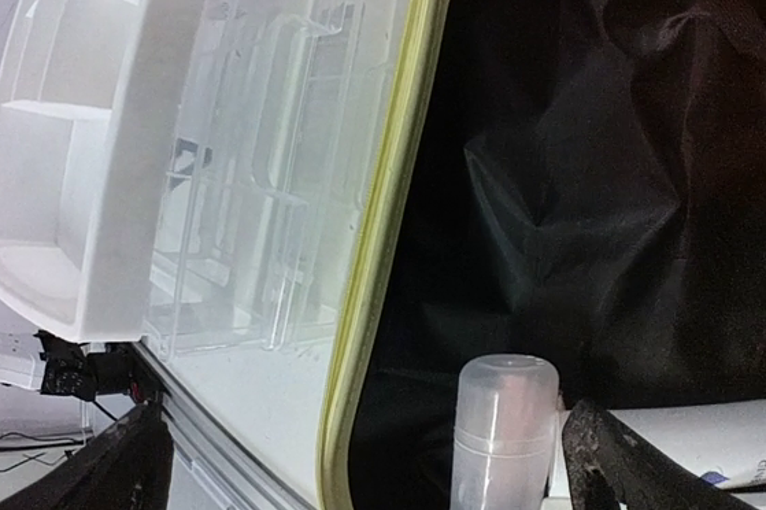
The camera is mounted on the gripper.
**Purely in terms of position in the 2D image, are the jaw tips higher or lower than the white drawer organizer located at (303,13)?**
The jaw tips are lower in the 2D image.

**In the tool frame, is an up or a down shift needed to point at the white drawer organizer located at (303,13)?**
In the tool frame, pointing straight at the white drawer organizer located at (303,13) requires the gripper to move up.

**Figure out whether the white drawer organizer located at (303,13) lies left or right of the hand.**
For the white drawer organizer located at (303,13), it's left.

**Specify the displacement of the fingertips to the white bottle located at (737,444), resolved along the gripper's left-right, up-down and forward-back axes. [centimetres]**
It's 16.9 cm to the right, 7.6 cm down and 1.9 cm forward.

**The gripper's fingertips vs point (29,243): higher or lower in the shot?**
In the shot, the gripper's fingertips appear lower than point (29,243).

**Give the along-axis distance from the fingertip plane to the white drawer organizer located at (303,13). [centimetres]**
Still 19.0 cm.

